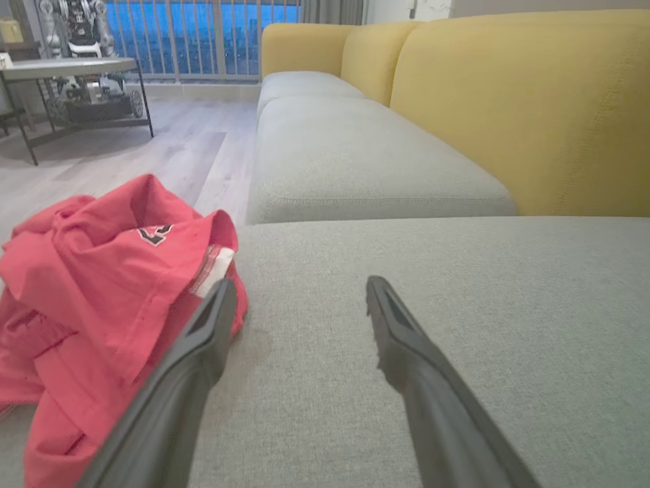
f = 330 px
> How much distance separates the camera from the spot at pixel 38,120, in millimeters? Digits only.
2119
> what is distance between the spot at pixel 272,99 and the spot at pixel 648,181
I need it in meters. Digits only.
1.272
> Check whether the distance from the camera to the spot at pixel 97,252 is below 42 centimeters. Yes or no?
Yes.
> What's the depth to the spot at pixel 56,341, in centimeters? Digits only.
22.4
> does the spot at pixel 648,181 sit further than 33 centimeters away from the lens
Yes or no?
Yes.
